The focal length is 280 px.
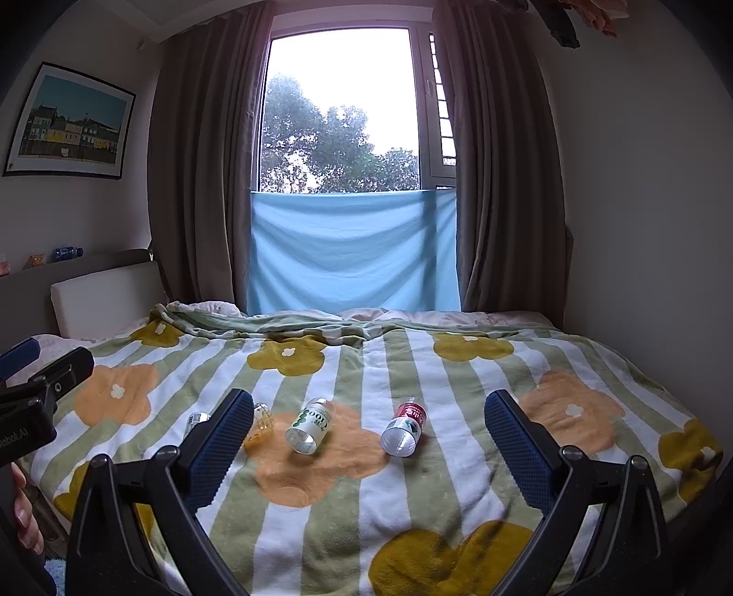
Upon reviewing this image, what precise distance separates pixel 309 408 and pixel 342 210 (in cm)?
105.1

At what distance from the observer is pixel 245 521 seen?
0.293 metres

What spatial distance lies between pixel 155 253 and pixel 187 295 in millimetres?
300

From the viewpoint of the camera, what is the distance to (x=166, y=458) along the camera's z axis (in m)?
0.062

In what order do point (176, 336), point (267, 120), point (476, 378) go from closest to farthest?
point (476, 378), point (176, 336), point (267, 120)

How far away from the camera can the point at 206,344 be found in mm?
846

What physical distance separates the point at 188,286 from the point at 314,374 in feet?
3.091

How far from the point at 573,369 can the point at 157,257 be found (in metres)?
1.755

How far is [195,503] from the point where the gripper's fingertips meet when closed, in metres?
0.090

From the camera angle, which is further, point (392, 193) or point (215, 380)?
point (392, 193)

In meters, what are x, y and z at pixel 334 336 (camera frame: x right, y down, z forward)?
(-0.103, 0.074, 0.900)

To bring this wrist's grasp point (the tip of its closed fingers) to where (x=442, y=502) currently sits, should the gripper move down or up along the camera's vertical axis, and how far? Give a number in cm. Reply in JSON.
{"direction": "down", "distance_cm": 23.1}

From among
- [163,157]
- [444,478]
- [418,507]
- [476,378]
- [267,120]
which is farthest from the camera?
[267,120]

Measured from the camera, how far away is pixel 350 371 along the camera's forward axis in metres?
0.748

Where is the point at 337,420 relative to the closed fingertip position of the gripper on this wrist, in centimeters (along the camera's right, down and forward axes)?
(-6.1, 18.3, 42.3)

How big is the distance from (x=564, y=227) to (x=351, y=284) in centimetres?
109.4

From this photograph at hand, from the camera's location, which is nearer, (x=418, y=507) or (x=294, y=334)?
(x=418, y=507)

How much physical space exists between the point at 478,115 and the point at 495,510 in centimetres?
140.6

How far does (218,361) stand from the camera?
757mm

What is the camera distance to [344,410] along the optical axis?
585 millimetres

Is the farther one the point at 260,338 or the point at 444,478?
the point at 260,338

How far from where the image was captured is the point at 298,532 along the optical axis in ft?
0.921

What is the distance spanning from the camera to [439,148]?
1.223 m

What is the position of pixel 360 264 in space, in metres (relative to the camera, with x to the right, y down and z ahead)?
(-0.029, -0.240, 1.366)

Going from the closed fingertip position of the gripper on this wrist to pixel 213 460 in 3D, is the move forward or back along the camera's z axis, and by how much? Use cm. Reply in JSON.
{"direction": "back", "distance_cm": 5.4}

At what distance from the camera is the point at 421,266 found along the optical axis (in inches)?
53.96

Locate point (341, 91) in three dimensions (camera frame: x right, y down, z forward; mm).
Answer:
(-129, -1182, 1150)
